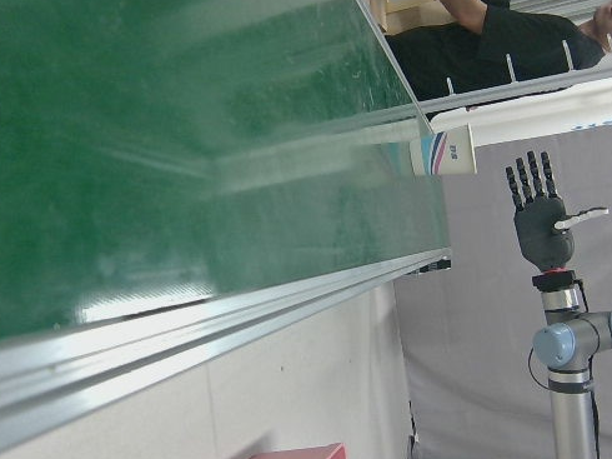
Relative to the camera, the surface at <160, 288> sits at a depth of 15.7 centimeters.
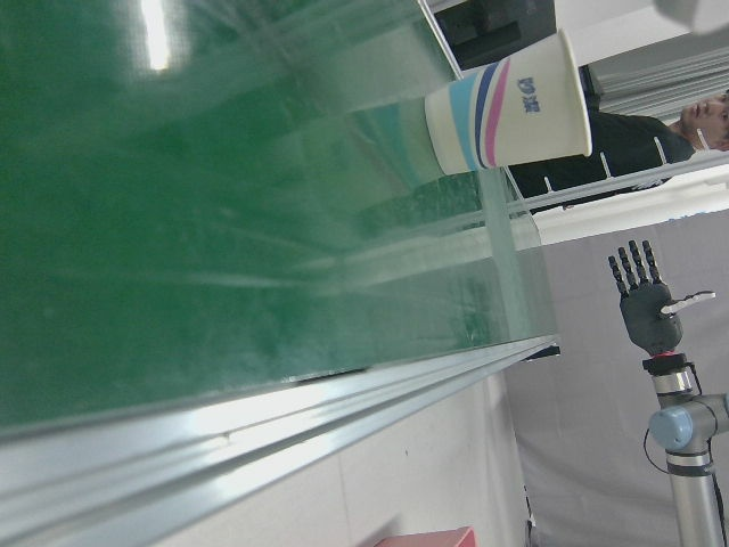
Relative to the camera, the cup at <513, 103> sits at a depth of 32.2 centimeters.
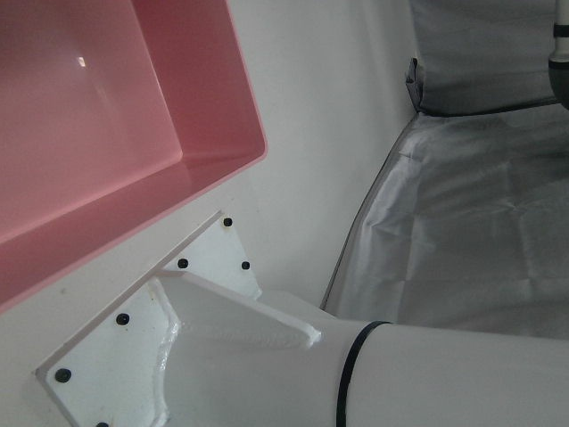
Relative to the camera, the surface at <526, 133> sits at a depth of 102.6 centimeters.
